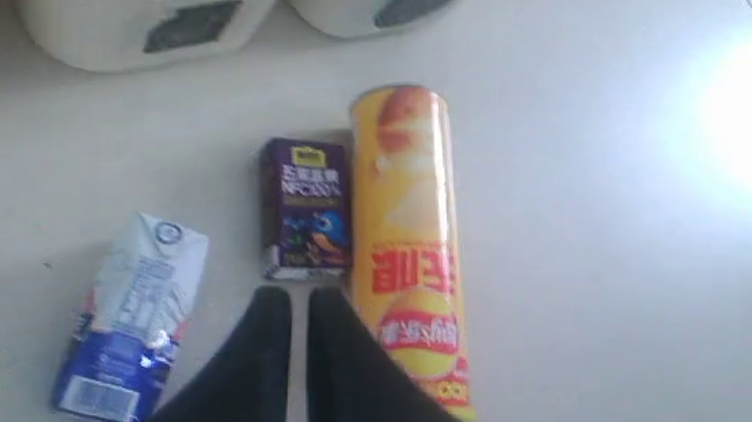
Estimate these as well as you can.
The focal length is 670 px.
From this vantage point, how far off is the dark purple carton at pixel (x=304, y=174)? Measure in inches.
Depth: 16.3 inches.

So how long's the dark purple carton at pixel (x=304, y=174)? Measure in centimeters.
8.6 centimeters.

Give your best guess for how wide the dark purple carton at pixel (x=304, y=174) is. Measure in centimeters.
Roughly 5.4 centimeters.

